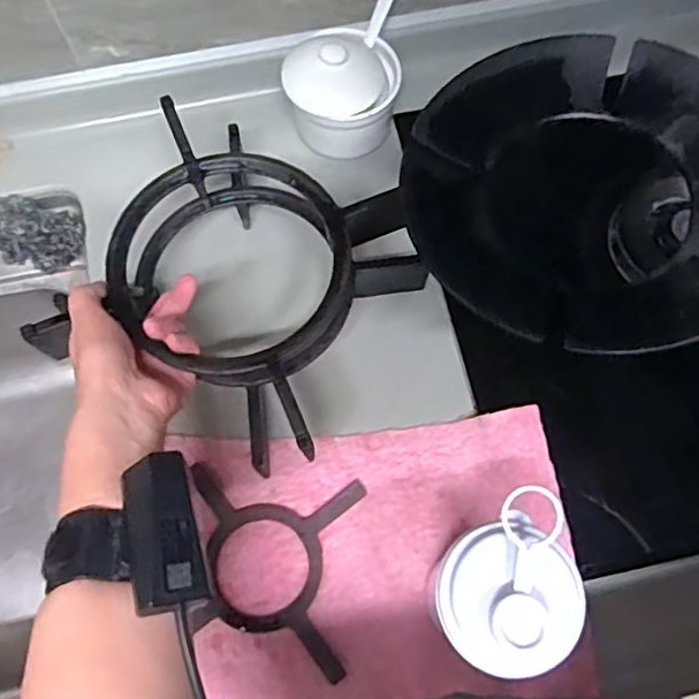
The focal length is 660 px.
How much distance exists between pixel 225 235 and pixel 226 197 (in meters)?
0.065

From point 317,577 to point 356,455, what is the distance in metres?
0.093

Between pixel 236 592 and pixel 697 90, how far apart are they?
0.447m

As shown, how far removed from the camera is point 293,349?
440 millimetres

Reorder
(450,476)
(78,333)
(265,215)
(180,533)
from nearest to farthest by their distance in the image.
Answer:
1. (180,533)
2. (78,333)
3. (450,476)
4. (265,215)

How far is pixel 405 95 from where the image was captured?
654mm

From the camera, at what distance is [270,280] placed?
1.869ft

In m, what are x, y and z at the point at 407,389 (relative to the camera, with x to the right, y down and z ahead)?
(0.047, 0.033, 0.538)

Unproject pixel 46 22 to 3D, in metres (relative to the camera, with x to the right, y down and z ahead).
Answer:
(-0.240, -0.259, 0.527)

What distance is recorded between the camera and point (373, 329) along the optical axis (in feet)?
1.821

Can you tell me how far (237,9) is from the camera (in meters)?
0.554

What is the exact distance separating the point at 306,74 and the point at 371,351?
0.755 feet

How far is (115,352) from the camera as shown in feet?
1.296

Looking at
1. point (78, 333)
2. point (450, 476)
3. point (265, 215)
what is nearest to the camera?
point (78, 333)

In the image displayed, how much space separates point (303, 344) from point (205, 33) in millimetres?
309

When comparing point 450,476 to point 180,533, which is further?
point 450,476

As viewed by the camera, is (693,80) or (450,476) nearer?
(693,80)

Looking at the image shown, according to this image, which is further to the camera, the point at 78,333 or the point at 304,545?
the point at 304,545

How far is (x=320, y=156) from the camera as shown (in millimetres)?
604

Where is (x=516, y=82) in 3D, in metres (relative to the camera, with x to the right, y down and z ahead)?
(0.107, -0.172, 0.426)

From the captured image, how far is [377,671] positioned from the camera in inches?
18.02

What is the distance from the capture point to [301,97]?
54.3cm

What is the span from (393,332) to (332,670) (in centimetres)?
26.1
